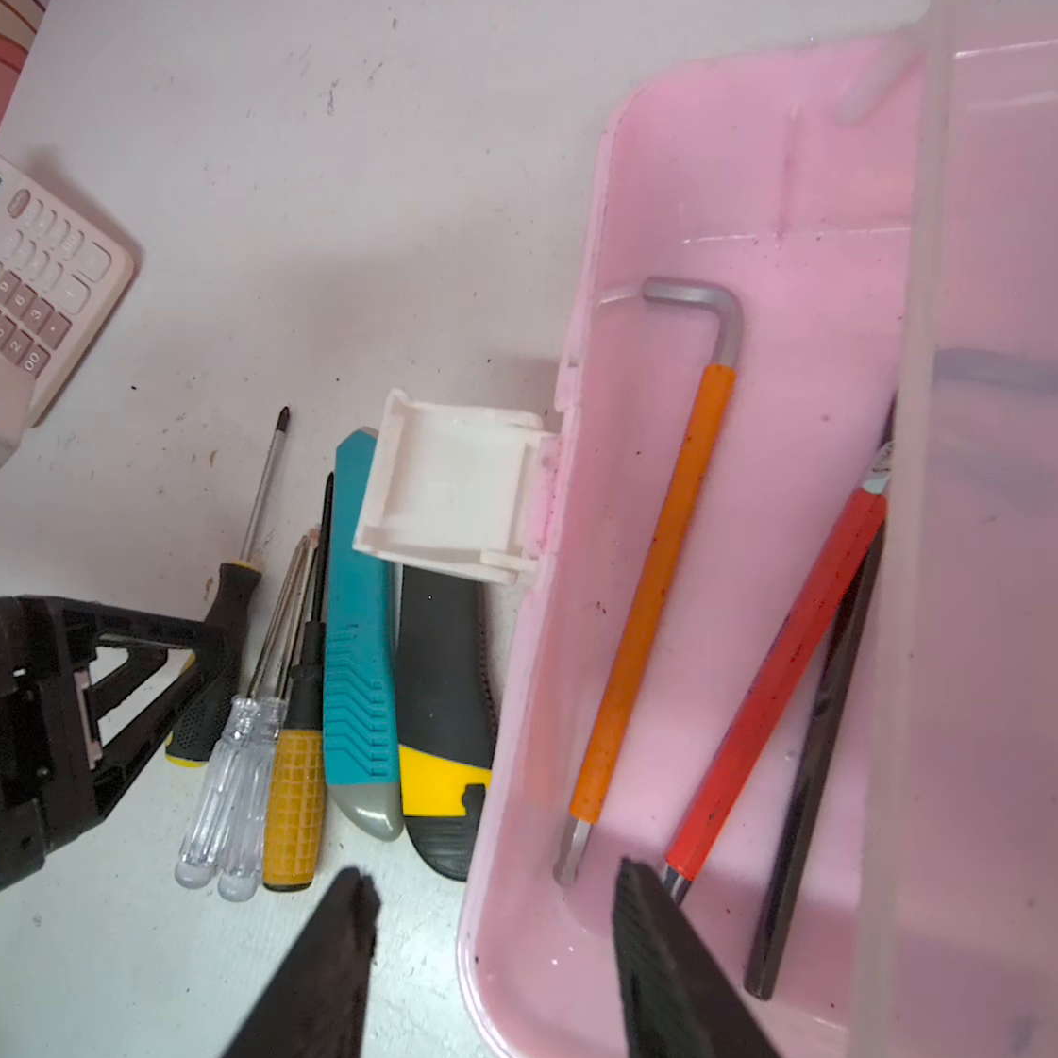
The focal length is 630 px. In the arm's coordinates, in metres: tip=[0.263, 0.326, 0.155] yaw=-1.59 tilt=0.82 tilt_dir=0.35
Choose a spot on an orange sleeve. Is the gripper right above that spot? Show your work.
Orange sleeve: pixel (656, 581)
Where the gripper would land: (622, 806)
Error right in the image ≈ 0.019 m
Error up in the image ≈ 0.071 m
Image right, in the arm's axes = (cos(yaw), sin(yaw)) = (cos(-1.59), sin(-1.59)) = (-0.019, -1.000)
Image up, in the arm's axes = (-sin(yaw), cos(yaw)) = (1.000, -0.019)
Move = error right × image right + error up × image up = 0.019 × (-0.019, -1.000) + 0.071 × (1.000, -0.019) = (0.071, -0.020) m
Goal = tip + move = (0.263, 0.326) + (0.071, -0.020) = (0.334, 0.306) m
Length of the move = √(0.071² + (-0.020)²) = 0.074 m
Lined up (within 0.02 m)? 0.074 ≥ 0.02, so no
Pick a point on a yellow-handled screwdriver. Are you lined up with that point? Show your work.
Yellow-handled screwdriver: pixel (294, 789)
Where the gripper would land: (622, 806)
Error right in the image ≈ -0.123 m
Error up in the image ≈ 0.005 m
Image right, in the arm's axes = (cos(yaw), sin(yaw)) = (cos(-1.59), sin(-1.59)) = (-0.019, -1.000)
Image up, in the arm's axes = (-sin(yaw), cos(yaw)) = (1.000, -0.019)
Move = error right × image right + error up × image up = -0.123 × (-0.019, -1.000) + 0.005 × (1.000, -0.019) = (0.007, 0.123) m
Goal = tip + move = (0.263, 0.326) + (0.007, 0.123) = (0.270, 0.449) m
Length of the move = √(0.007² + 0.123²) = 0.123 m
Lined up (within 0.02 m)? 0.123 ≥ 0.02, so no
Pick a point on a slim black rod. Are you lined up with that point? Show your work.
Slim black rod: pixel (814, 759)
Where the gripper would land: (622, 806)
Error right in the image ≈ 0.062 m
Error up in the image ≈ 0.015 m
Image right, in the arm's axes = (cos(yaw), sin(yaw)) = (cos(-1.59), sin(-1.59)) = (-0.019, -1.000)
Image up, in the arm's axes = (-sin(yaw), cos(yaw)) = (1.000, -0.019)
Move = error right × image right + error up × image up = 0.062 × (-0.019, -1.000) + 0.015 × (1.000, -0.019) = (0.014, -0.062) m
Goal = tip + move = (0.263, 0.326) + (0.014, -0.062) = (0.277, 0.264) m
Length of the move = √(0.014² + (-0.062)²) = 0.064 m
Lined up (within 0.02 m)? 0.064 ≥ 0.02, so no
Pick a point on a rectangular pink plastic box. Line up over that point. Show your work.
Rectangular pink plastic box: pixel (769, 152)
Where the gripper would land: (622, 806)
Error right in the image ≈ 0.069 m
Error up in the image ≈ 0.196 m
Image right, in the arm's axes = (cos(yaw), sin(yaw)) = (cos(-1.59), sin(-1.59)) = (-0.019, -1.000)
Image up, in the arm's axes = (-sin(yaw), cos(yaw)) = (1.000, -0.019)
Move = error right × image right + error up × image up = 0.069 × (-0.019, -1.000) + 0.196 × (1.000, -0.019) = (0.195, -0.073) m
Goal = tip + move = (0.263, 0.326) + (0.195, -0.073) = (0.458, 0.253) m
Length of the move = √(0.195² + (-0.073)²) = 0.208 m
Lined up before the move (within 0.02 m)? 0.208 ≥ 0.02, so no
